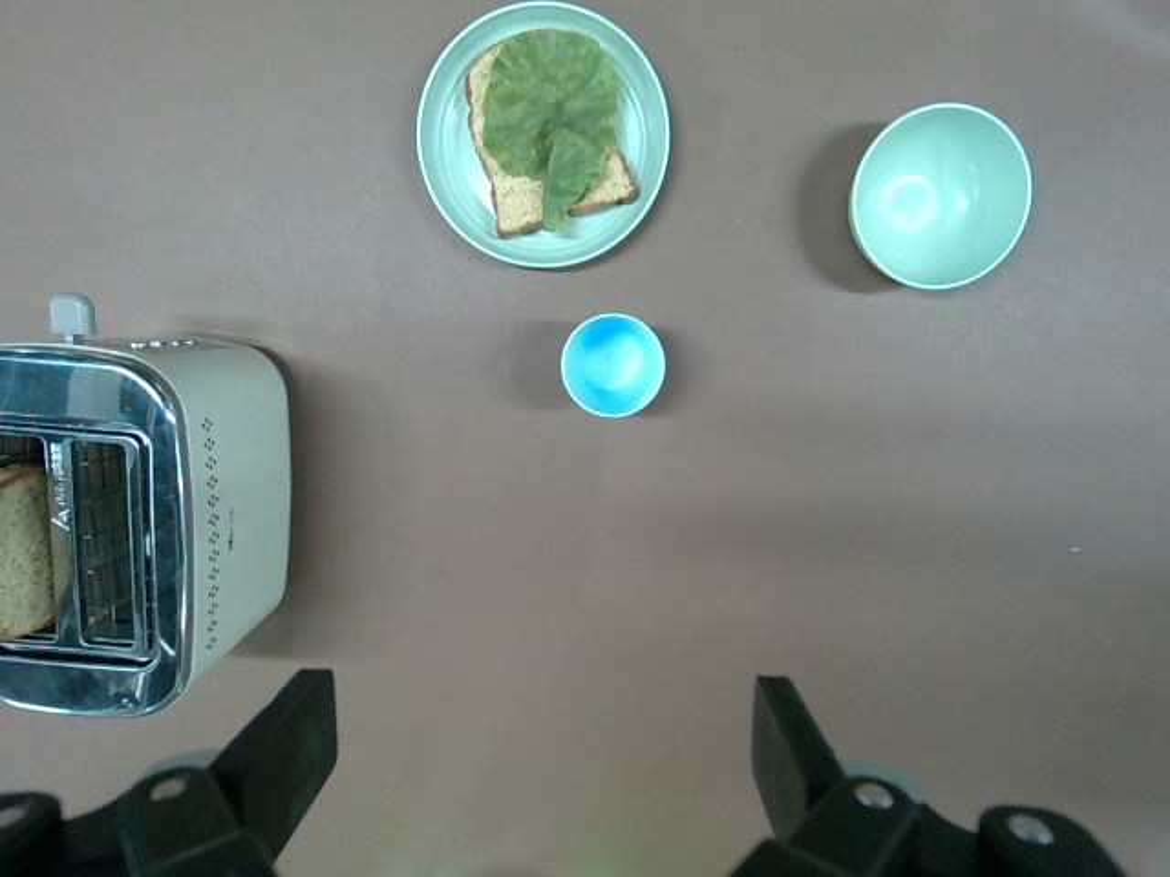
Prompt: Width of the pale green bowl at (x=940, y=196) please. In centimetres, please. Tell me briefly.
Response: About 13.4 centimeters across.

Prompt: Estimate, in the real 3D scene, the distance from the pale green bowl at (x=940, y=196) to the lone cup at (x=611, y=366). In centimetres, please. Tell me briefly.
Response: They're about 29.9 centimeters apart.

Prompt: How far into the scene is the pale green bowl at (x=940, y=196), counting from the camera? In centimetres, please. Tell me briefly.
Response: Roughly 56.8 centimeters from the viewpoint.

